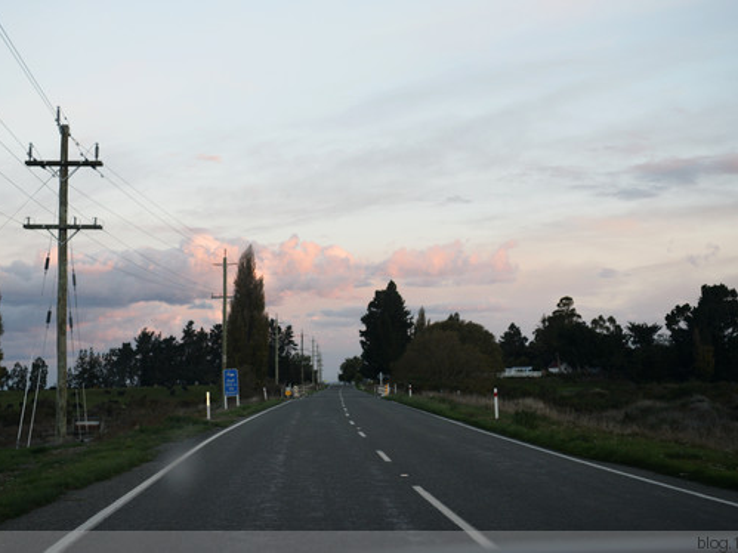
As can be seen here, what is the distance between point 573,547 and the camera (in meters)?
6.52

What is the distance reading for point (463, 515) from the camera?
27.2ft

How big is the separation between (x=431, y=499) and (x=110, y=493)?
4.69m

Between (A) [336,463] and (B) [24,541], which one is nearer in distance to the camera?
(B) [24,541]

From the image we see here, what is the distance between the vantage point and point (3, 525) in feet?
25.9

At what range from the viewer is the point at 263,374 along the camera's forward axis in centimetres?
7402

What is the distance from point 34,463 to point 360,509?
10811 millimetres

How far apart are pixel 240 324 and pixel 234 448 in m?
56.8

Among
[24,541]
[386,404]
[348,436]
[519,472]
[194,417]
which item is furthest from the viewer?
[386,404]

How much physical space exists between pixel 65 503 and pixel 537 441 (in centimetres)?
1294

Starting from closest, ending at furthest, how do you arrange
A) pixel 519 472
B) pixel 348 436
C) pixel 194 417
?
pixel 519 472 → pixel 348 436 → pixel 194 417

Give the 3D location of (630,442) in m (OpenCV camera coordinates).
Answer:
(6.40, 4.08, 17.43)

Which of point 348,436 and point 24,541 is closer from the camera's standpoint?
point 24,541

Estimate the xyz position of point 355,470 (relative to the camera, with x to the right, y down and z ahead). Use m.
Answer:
(-0.24, 3.49, 12.69)

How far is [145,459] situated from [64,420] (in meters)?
10.7

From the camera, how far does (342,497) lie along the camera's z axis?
966 centimetres

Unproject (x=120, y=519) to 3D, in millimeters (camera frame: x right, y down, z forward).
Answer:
(-2861, 2802, 8103)

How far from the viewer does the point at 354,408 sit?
40895mm

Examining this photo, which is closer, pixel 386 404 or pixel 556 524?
pixel 556 524

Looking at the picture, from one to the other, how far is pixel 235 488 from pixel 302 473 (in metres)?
2.01

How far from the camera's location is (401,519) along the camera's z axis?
8045mm

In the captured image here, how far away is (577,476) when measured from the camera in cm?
1188

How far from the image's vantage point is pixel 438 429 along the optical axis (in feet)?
77.1
